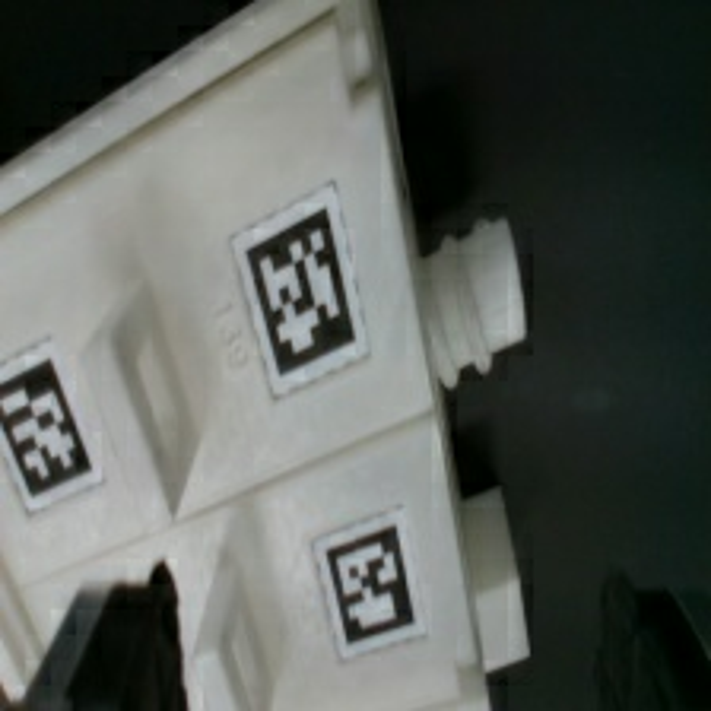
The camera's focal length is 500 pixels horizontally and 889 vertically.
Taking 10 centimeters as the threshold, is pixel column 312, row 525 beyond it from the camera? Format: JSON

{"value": true}

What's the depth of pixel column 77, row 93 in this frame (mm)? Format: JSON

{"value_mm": 162}

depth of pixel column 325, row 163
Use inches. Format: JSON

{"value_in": 4.2}

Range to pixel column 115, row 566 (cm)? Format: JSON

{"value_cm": 14.2}

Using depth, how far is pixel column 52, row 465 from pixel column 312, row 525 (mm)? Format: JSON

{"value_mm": 70}

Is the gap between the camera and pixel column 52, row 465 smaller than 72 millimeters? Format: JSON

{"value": false}

